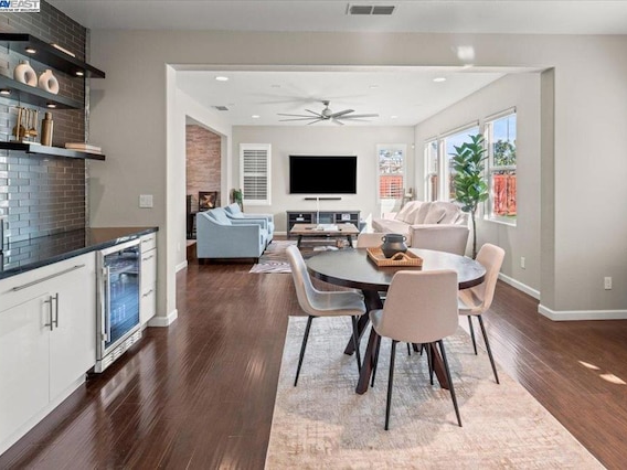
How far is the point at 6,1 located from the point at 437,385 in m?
3.55

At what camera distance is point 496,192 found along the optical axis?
6.40 meters

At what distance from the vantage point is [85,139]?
4.07 meters

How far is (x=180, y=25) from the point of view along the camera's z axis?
3.98 metres

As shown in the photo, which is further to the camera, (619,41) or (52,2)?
(619,41)

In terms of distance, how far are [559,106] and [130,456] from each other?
4338 millimetres

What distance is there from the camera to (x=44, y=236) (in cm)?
340

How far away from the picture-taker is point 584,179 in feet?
13.9

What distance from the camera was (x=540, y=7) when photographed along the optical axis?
3.55 m

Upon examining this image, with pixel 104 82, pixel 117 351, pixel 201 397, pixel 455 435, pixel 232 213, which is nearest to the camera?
pixel 455 435

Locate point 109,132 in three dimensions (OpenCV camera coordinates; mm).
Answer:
(-1809, -908, 4118)

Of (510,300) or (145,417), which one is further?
(510,300)

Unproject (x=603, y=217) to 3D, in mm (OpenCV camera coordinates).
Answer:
(2724, -161, 4264)

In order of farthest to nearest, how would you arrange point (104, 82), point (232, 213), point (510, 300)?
1. point (232, 213)
2. point (510, 300)
3. point (104, 82)

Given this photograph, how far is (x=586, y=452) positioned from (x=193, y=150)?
10.2m

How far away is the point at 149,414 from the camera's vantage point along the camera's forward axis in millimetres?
2534

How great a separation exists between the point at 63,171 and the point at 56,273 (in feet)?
5.31

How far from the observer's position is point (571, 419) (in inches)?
94.9

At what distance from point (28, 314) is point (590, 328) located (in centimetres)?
428

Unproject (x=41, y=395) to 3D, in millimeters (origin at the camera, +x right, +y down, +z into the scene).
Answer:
(-1363, 805, 2328)

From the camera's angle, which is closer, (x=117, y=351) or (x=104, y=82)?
(x=117, y=351)

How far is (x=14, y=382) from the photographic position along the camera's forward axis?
2.11 m

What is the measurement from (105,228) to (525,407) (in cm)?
341
